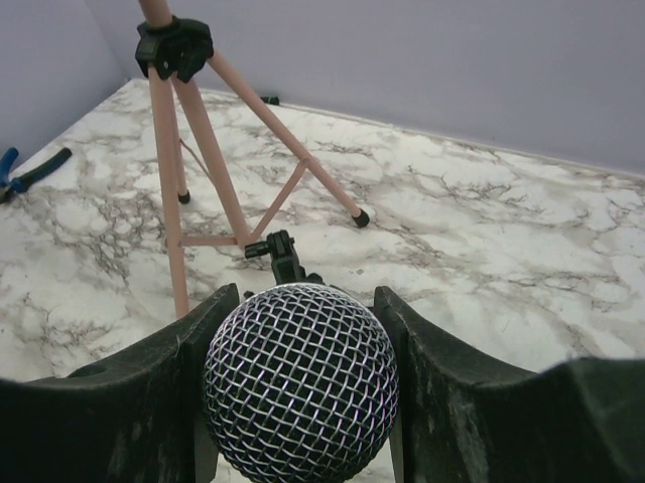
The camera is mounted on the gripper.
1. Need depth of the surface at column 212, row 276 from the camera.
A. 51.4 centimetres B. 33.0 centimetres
A.
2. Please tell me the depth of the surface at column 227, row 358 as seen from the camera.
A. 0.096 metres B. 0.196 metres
A.
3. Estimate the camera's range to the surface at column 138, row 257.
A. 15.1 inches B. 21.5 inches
B.
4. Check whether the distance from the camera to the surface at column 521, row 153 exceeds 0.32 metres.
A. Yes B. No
A.
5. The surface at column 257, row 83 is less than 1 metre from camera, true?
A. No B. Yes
B.
